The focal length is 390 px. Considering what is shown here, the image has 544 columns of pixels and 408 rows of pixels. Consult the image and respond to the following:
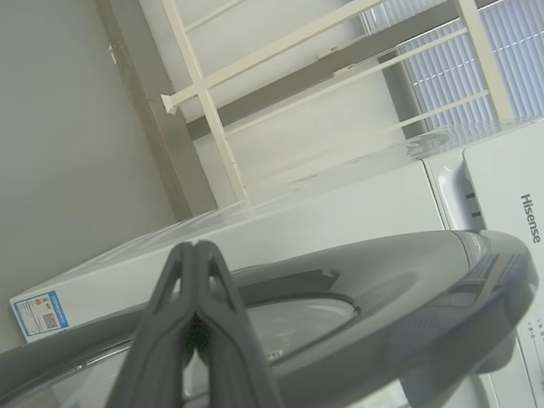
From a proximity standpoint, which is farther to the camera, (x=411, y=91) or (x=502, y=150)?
(x=411, y=91)

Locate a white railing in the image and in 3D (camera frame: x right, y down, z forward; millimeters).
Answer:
(201,88), at (-189, -316, 1019)

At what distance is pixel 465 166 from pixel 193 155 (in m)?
0.825

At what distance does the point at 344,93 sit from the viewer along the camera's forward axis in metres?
1.055

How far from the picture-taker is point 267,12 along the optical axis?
1.039 metres

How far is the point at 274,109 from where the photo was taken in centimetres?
108.5

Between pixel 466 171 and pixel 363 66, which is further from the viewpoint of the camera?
pixel 363 66

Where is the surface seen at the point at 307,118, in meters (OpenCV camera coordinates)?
(0.095, -0.234, 1.081)

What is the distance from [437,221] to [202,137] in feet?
2.666

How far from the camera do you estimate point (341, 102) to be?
3.477ft

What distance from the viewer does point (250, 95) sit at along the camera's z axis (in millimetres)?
1079

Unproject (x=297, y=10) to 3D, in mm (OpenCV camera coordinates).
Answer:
(70, -517, 1031)

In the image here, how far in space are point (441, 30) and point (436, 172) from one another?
700 mm

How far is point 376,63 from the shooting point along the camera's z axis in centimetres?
102.1

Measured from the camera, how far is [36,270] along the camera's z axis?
1.838 feet

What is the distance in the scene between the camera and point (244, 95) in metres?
1.081

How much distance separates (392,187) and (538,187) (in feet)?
0.441
